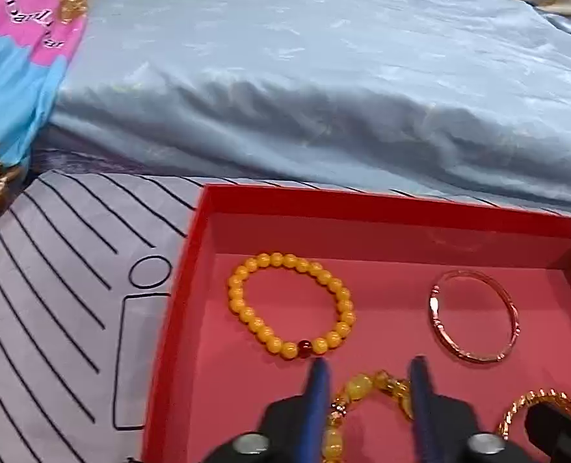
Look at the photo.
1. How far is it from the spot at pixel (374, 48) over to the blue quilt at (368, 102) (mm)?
126 millimeters
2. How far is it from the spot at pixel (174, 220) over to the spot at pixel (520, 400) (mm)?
226 millimeters
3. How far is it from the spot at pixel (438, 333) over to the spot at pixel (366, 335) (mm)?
38 millimeters
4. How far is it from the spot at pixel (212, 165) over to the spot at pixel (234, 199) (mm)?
171 millimeters
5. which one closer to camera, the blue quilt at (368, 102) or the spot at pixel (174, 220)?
the spot at pixel (174, 220)
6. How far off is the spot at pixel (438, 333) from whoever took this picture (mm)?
190 millimeters
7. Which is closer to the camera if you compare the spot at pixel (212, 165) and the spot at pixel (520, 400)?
the spot at pixel (520, 400)
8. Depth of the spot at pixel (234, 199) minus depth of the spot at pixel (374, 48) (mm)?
-202 millimeters
